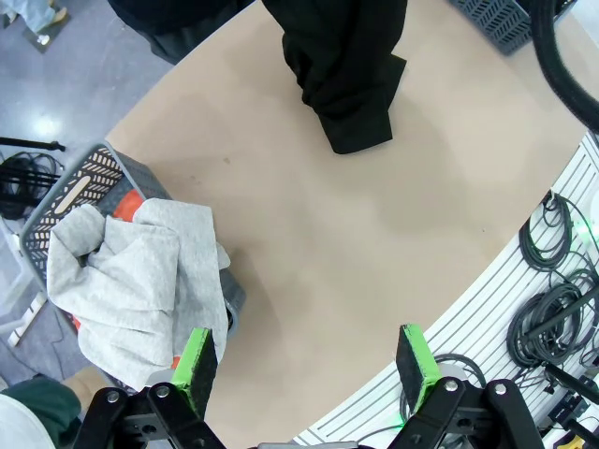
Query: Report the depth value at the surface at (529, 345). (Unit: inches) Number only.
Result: 23.9
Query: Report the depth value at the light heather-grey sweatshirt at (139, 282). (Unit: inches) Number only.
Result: 12.8
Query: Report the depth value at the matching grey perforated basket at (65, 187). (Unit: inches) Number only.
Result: 15.5
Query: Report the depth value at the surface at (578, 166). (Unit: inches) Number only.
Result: 24.5
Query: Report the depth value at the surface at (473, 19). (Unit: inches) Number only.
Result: 18.7
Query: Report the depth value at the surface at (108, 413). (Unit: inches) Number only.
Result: 3.1
